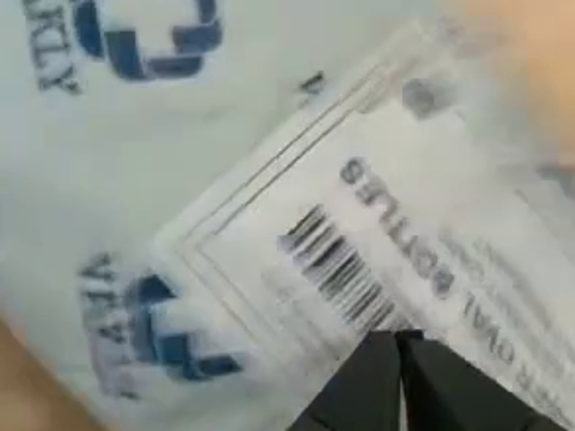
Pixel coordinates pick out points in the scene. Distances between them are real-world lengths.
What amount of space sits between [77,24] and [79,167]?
0.03 m

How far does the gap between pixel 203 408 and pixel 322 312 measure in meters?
0.03

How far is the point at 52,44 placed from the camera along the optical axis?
0.11 m

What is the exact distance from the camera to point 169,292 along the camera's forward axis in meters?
0.11

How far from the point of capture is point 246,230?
117mm

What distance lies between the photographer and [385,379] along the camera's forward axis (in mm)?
83

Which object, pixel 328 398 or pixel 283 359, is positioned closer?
pixel 328 398

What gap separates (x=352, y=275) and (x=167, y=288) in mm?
35

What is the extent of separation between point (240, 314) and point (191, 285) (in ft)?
0.03

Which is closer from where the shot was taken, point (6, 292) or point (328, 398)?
point (328, 398)

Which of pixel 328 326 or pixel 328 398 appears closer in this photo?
pixel 328 398

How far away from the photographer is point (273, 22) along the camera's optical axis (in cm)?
13.0

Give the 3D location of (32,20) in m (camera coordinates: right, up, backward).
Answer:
(-0.042, 0.033, -0.112)

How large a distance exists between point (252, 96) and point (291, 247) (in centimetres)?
3.0

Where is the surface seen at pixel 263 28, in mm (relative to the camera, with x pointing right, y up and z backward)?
(-4, 37, -129)

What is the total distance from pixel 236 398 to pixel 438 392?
0.146 feet

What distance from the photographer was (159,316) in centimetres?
11.0

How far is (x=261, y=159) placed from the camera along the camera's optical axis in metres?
0.12

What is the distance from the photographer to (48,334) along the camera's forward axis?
11.0cm

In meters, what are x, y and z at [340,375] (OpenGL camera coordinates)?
(0.007, -0.022, -0.085)

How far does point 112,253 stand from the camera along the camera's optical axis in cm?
11.0
